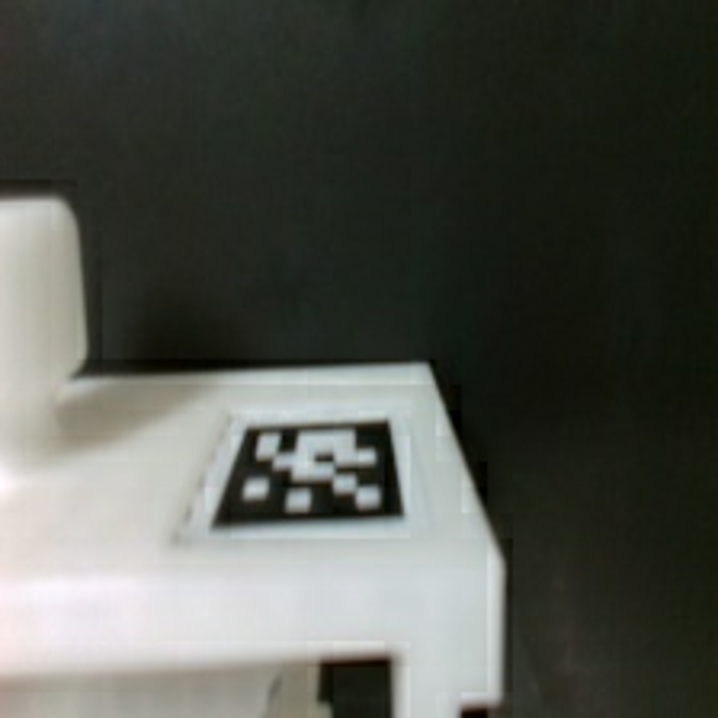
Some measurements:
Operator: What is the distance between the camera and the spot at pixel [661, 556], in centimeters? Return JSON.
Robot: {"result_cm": 9.4}
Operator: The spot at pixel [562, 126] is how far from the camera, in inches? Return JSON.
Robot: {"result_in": 3.3}
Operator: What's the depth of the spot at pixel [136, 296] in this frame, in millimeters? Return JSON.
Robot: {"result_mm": 89}
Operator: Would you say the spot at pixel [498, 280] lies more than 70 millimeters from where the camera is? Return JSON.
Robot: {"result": true}
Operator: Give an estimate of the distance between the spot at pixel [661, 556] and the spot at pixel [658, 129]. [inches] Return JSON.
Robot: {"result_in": 1.7}
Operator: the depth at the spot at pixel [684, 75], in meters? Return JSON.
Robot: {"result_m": 0.083}
